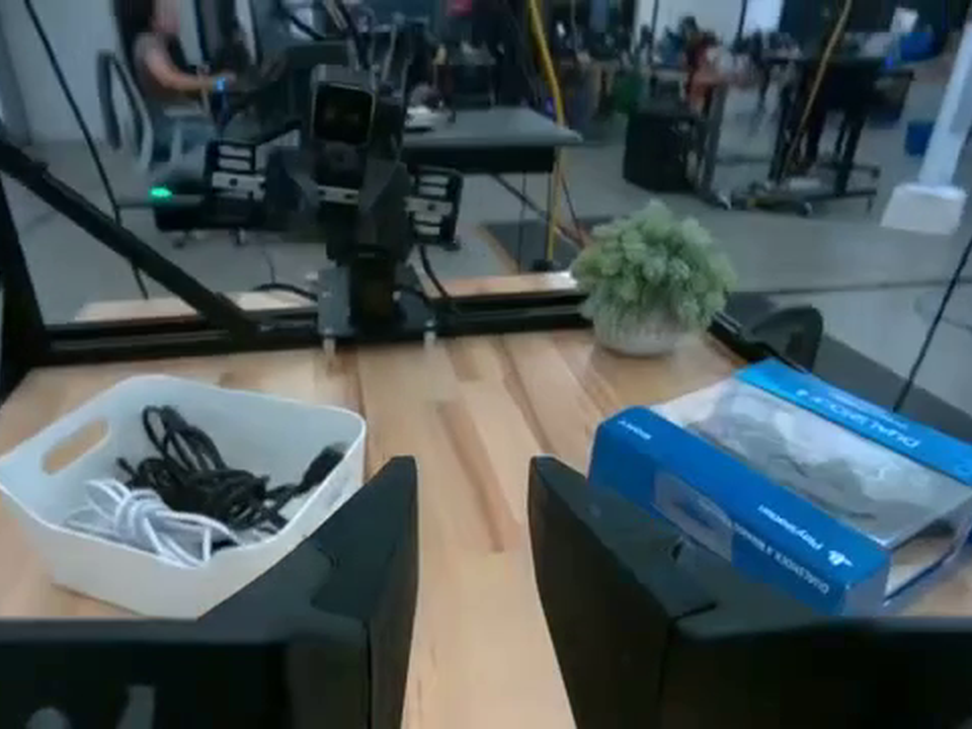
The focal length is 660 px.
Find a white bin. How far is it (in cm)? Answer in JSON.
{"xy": [272, 432], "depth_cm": 45.7}
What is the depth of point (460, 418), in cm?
56.9
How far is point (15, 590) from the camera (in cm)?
39.9
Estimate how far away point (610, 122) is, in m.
4.681
